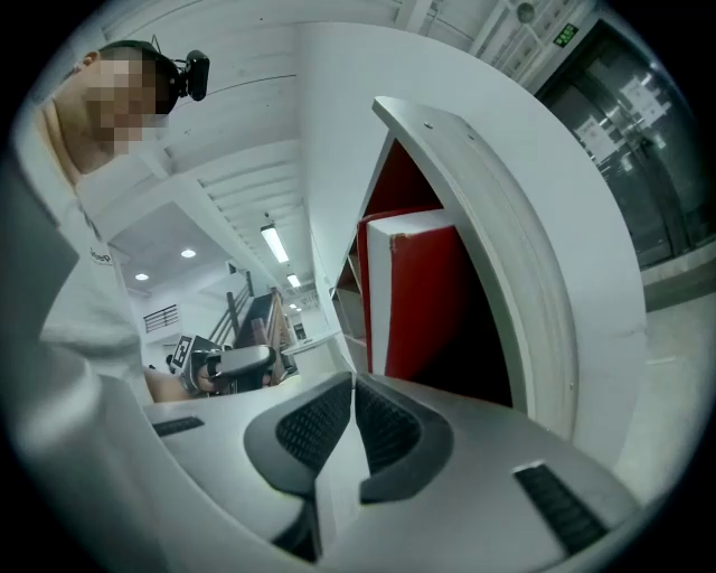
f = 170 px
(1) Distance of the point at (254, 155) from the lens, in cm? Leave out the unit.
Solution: 110.3
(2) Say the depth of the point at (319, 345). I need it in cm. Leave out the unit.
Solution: 118.4
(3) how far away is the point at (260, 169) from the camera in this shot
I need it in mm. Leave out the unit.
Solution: 1401
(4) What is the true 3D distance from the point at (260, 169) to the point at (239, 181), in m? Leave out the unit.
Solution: 0.258
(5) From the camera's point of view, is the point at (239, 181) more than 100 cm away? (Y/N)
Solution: Y
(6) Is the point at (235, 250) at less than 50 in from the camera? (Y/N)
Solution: N
